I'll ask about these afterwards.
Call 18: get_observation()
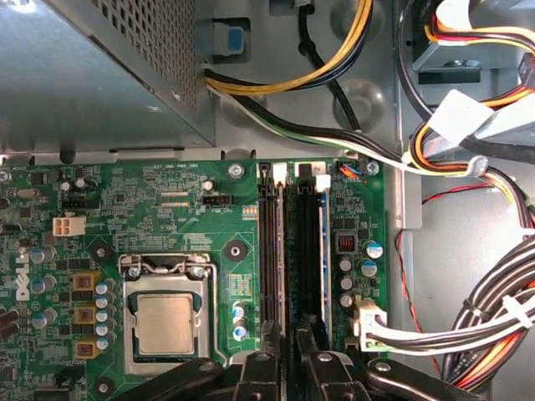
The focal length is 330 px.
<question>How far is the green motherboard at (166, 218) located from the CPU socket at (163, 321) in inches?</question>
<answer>2.2 inches</answer>
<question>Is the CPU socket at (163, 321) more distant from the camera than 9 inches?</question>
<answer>no</answer>
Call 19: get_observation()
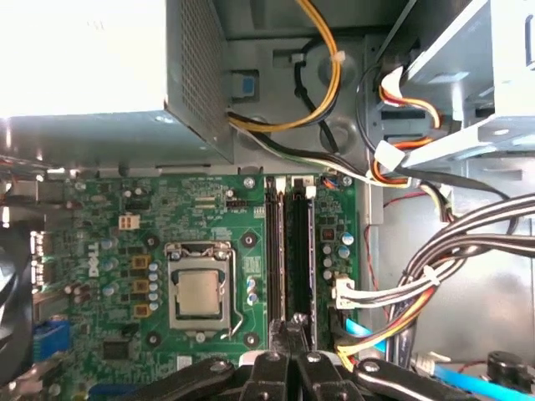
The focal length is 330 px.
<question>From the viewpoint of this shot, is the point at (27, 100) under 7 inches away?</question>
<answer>yes</answer>
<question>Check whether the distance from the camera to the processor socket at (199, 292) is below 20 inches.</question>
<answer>yes</answer>
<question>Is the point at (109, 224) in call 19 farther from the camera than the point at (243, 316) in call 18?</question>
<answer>yes</answer>
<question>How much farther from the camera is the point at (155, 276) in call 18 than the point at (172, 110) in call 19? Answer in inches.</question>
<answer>2.4 inches</answer>
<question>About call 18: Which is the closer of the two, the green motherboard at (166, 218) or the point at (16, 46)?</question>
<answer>the point at (16, 46)</answer>
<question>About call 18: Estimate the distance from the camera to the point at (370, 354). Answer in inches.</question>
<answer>6.2 inches</answer>
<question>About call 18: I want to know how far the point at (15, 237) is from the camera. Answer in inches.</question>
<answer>7.3 inches</answer>
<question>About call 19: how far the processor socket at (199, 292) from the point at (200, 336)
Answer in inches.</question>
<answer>1.3 inches</answer>
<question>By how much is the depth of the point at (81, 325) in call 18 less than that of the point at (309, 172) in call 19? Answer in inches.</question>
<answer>2.8 inches</answer>
